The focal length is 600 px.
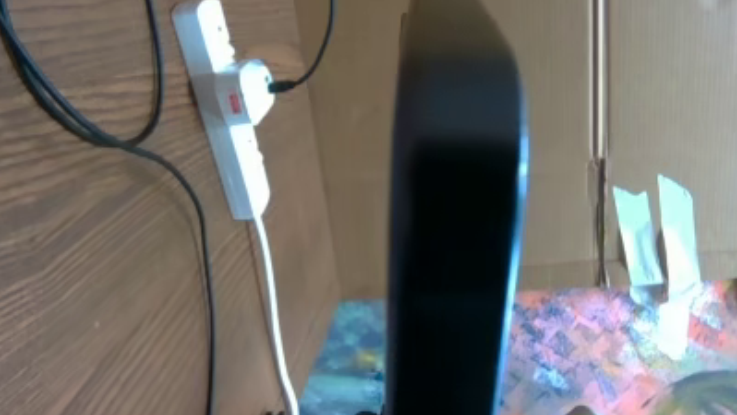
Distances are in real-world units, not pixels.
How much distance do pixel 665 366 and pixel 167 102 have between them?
925 mm

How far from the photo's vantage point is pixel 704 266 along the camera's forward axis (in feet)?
3.08

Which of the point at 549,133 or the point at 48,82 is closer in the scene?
the point at 48,82

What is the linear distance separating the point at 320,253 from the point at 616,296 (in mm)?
497

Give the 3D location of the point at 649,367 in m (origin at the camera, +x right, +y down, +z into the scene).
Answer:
(0.491, 0.281, 1.012)

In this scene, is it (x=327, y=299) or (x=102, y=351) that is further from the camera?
(x=327, y=299)

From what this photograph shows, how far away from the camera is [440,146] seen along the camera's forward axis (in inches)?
1.91

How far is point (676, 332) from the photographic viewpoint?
3.230ft

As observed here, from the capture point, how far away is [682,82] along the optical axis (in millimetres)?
858

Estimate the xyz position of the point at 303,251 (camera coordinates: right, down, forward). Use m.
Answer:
(-0.087, 0.061, 0.824)

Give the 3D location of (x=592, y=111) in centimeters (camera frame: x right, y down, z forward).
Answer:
(33.6, -14.4, 89.1)

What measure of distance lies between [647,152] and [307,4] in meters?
0.56

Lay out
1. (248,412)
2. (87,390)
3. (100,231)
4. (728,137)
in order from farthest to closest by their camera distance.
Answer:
(728,137) → (248,412) → (100,231) → (87,390)

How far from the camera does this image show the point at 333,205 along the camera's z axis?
985mm

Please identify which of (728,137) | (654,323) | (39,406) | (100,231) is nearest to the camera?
(39,406)

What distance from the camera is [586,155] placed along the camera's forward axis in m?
0.91

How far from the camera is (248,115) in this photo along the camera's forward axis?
533 mm

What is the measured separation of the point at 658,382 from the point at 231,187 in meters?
0.84

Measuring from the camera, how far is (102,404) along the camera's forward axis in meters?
0.37

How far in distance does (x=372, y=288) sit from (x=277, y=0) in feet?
1.57

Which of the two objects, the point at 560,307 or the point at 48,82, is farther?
the point at 560,307

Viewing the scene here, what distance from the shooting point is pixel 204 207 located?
541mm

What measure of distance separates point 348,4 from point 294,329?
47.6 cm
